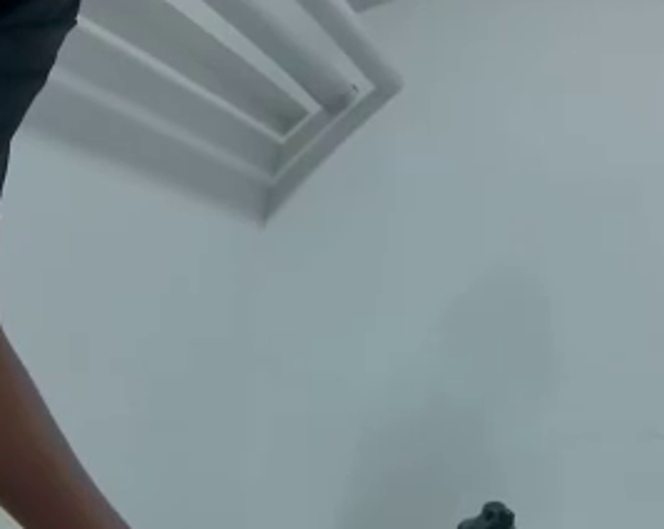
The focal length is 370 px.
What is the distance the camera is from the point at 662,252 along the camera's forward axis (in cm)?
62.0

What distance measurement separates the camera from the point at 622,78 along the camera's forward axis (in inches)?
31.39

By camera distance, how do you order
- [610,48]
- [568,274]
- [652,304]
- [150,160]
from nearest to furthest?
[652,304], [568,274], [610,48], [150,160]

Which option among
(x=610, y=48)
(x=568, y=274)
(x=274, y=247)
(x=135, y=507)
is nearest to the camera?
(x=568, y=274)

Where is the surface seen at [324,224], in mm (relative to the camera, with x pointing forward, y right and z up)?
(1306, -25, 130)

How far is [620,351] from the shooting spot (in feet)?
2.035

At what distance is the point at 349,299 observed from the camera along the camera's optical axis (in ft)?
3.762

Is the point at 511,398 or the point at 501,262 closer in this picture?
the point at 511,398

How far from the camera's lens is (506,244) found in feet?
2.865

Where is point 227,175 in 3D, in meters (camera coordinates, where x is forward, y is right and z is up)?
(1.454, -0.378, 0.322)

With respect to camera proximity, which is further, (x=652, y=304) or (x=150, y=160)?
(x=150, y=160)

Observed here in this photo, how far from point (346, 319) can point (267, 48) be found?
894 millimetres

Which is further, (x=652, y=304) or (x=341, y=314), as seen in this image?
(x=341, y=314)

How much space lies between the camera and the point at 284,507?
1.121 m

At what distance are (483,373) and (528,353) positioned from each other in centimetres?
12.1

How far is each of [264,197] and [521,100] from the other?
98.4 centimetres

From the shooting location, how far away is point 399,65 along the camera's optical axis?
1.328 metres

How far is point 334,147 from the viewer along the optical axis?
1394mm

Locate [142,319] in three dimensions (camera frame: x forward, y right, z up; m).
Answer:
(1.157, -0.569, -0.139)

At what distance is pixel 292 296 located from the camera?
51.70 inches

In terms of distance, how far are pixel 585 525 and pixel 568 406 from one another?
0.930 ft

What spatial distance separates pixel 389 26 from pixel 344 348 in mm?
1240

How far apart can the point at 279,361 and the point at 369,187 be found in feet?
2.070
